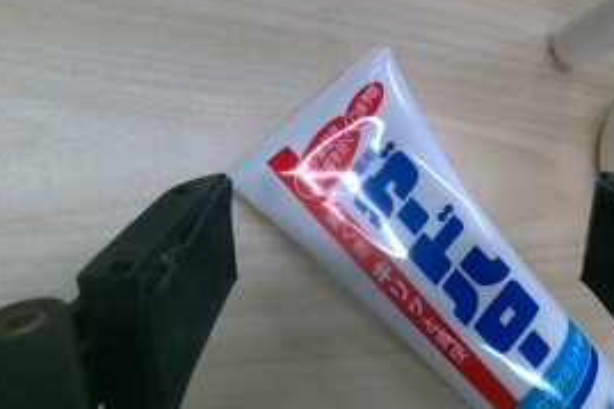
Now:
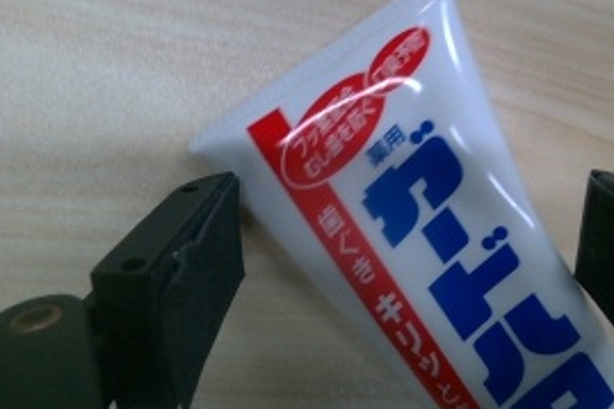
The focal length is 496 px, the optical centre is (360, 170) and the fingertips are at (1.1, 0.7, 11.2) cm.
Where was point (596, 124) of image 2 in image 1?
[506, 136]
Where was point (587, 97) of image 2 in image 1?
[497, 117]
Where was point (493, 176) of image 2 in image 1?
[438, 175]
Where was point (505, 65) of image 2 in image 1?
[436, 101]
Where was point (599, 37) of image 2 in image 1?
[498, 74]
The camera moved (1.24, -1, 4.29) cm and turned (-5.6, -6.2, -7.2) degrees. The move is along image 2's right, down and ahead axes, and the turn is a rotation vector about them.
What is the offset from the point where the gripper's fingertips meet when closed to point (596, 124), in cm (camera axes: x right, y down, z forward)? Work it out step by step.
Match in image 1: (506, 136)
Lens distortion: small, but the shift is too small to rely on once the turn is undone
Depth ≈ 13.4 cm
Right of the camera = (x - centre x) * depth / focal length = (596 - 360) * 13.4 / 496 = 6.4 cm
Down from the camera = (y - centre y) * depth / focal length = (124 - 170) * 13.4 / 496 = -1.2 cm
From the fingertips = (right, down, depth) - fingertips = (6.4, -1.2, 13.4) - (1.1, 0.7, 11.2) = (5.3, -1.9, 2.2) cm
Is that point where the fingertips would close? no
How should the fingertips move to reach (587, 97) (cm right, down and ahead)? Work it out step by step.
Match in image 1: (497, 117)
Lens distortion: small, but the shift is too small to rely on once the turn is undone
Depth ≈ 13.3 cm
Right of the camera = (x - centre x) * depth / focal length = (587 - 360) * 13.3 / 496 = 6.1 cm
Down from the camera = (y - centre y) * depth / focal length = (97 - 170) * 13.3 / 496 = -2.0 cm
From the fingertips = (right, down, depth) - fingertips = (6.1, -2.0, 13.3) - (1.1, 0.7, 11.2) = (5.0, -2.7, 2.1) cm
Is that point where the fingertips would close? no
